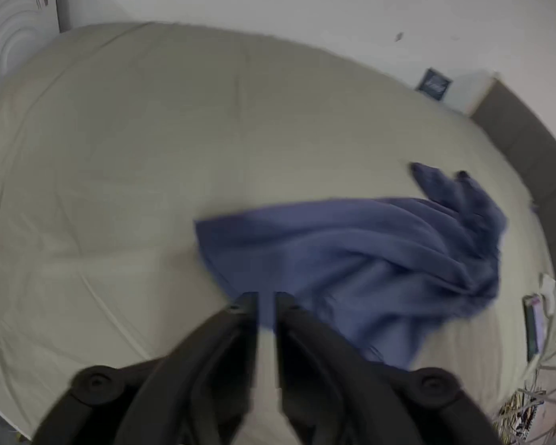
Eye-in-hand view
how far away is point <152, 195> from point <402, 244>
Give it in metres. 0.306 metres
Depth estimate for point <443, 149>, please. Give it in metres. 0.492 metres
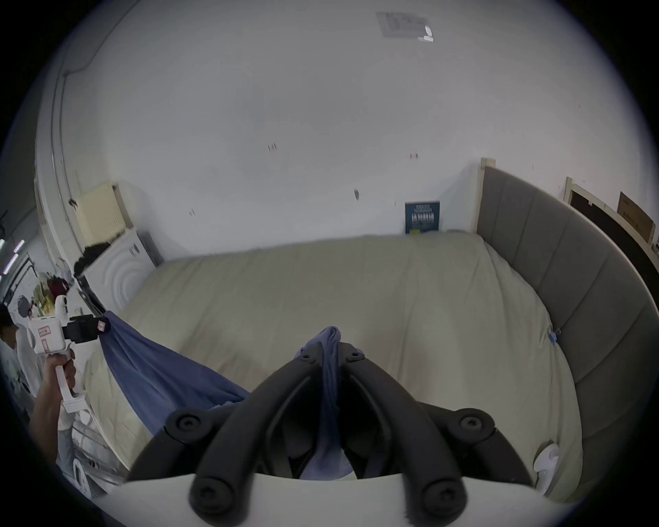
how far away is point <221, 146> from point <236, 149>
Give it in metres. 0.097 metres
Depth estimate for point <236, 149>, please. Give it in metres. 0.759 metres
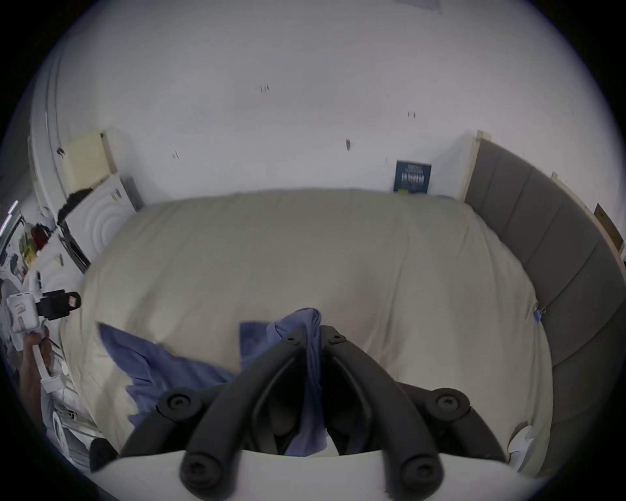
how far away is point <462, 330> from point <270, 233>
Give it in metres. 0.573 metres
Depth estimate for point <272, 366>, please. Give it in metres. 0.067 metres
